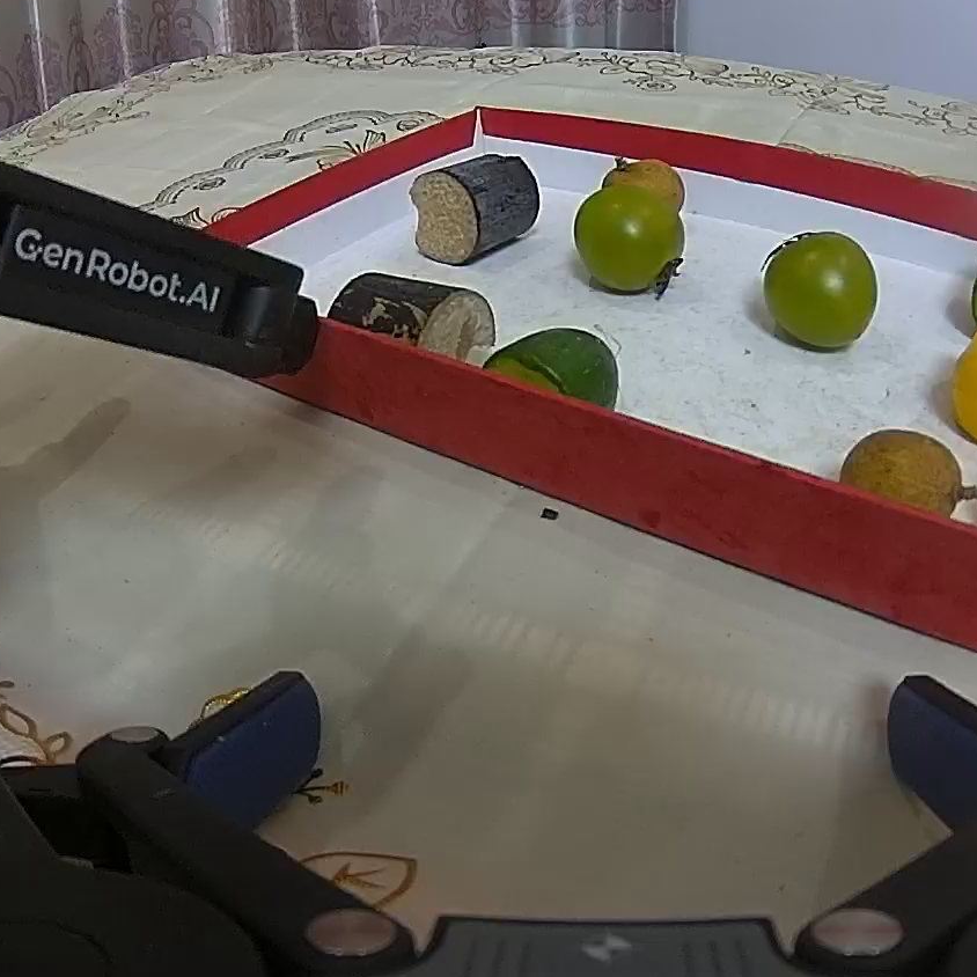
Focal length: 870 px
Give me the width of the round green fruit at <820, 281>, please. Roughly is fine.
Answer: 3 centimeters
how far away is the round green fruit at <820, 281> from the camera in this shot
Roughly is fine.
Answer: 24 centimeters
